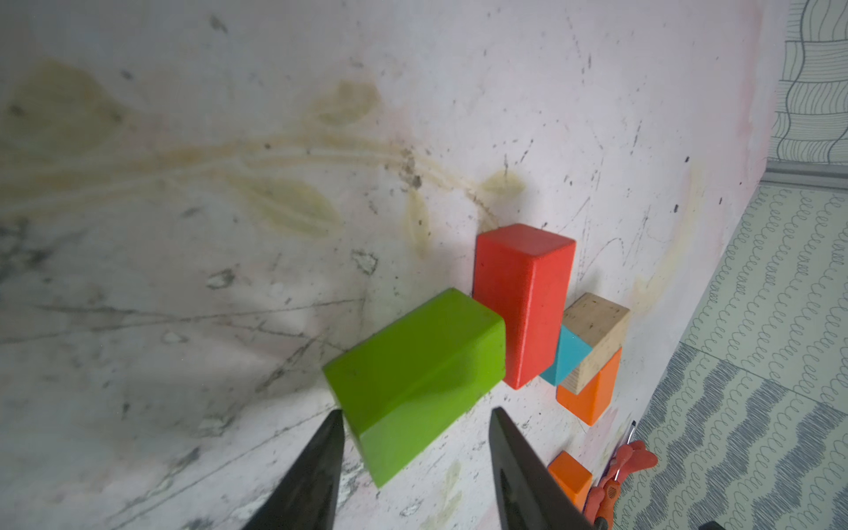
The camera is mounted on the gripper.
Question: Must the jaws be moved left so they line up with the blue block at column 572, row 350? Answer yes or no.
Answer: No.

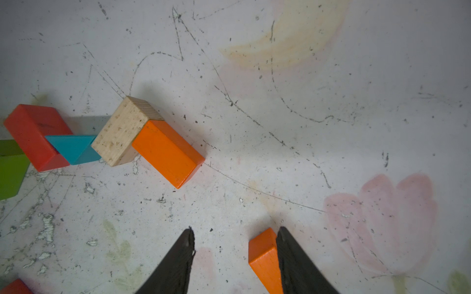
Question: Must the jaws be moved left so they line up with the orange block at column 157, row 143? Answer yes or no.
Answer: Yes.

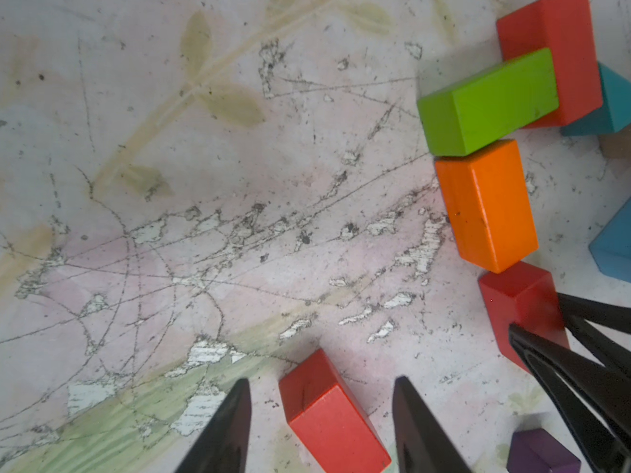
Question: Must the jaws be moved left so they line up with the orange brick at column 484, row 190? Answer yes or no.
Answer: No.

